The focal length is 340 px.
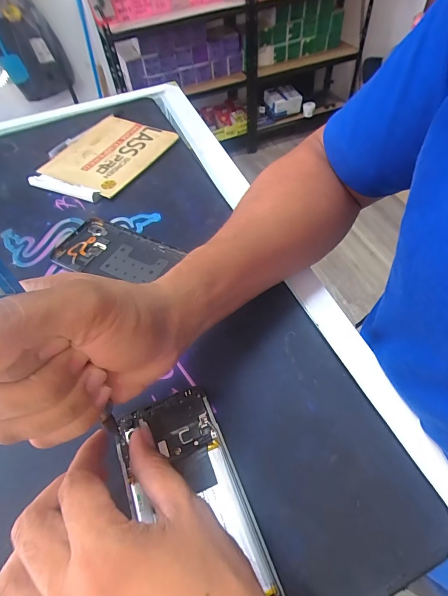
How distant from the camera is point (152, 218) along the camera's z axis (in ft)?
1.32

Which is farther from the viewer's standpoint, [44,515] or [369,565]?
[369,565]

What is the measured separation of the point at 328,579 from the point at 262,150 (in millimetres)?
2547

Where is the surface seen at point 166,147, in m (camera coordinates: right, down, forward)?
(-0.084, -0.219, 0.485)

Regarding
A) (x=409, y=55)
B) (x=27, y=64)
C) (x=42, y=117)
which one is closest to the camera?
(x=409, y=55)

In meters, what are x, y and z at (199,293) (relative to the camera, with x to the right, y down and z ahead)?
(-0.016, -0.003, 0.227)

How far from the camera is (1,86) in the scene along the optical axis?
2.10 m

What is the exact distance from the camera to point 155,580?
0.14 m

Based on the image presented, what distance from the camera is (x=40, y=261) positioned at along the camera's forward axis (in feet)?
1.21

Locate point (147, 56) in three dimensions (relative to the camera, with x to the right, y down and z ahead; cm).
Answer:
(-49.6, -157.0, 217.2)

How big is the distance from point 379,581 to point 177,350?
17.9 centimetres

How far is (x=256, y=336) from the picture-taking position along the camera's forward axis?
29.6cm

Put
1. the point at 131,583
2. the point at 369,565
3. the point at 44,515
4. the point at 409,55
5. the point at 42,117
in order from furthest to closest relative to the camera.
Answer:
the point at 42,117
the point at 409,55
the point at 369,565
the point at 44,515
the point at 131,583

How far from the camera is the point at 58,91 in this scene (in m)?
2.35

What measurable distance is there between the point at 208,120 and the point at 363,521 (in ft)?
8.11

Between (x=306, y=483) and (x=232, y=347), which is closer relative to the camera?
(x=306, y=483)

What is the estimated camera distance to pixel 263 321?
0.30 meters

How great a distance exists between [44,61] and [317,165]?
247.5 centimetres

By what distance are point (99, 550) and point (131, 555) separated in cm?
1.4

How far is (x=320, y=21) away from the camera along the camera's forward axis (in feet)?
6.97

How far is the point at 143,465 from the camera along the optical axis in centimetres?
19.4

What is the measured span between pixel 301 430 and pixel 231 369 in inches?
2.83

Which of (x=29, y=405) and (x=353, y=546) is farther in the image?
(x=353, y=546)
